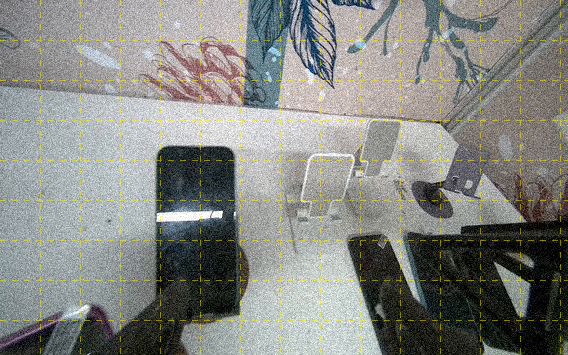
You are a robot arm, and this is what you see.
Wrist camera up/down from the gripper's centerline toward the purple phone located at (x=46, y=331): down
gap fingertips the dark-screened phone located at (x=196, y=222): 122 mm
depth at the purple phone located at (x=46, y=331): 104 mm
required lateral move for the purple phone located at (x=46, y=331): left
